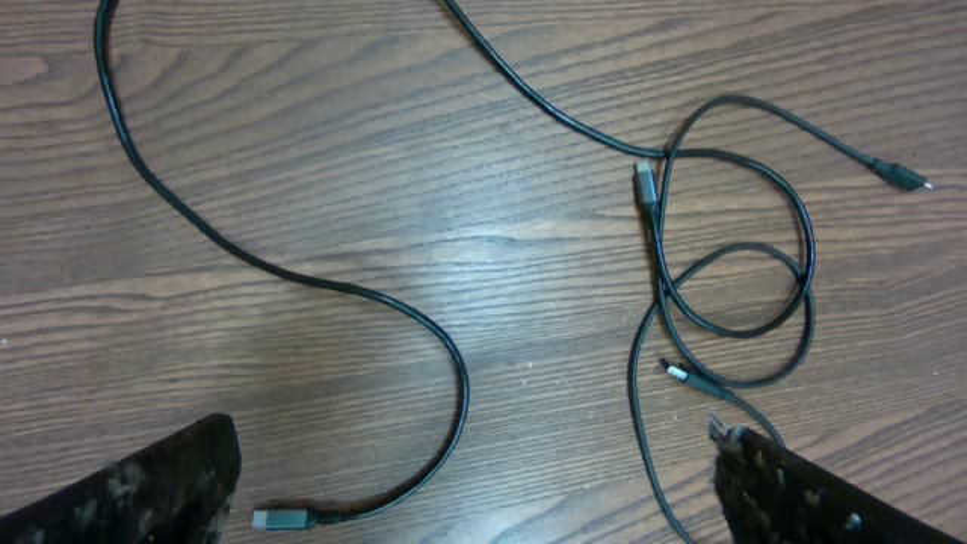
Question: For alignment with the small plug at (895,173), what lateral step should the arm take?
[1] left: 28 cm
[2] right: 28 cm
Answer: [2] right: 28 cm

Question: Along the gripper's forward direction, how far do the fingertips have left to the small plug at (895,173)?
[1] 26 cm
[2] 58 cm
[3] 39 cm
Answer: [1] 26 cm

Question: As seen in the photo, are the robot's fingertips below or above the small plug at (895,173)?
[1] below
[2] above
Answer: [1] below

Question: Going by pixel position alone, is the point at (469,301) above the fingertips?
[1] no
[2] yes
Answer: [2] yes

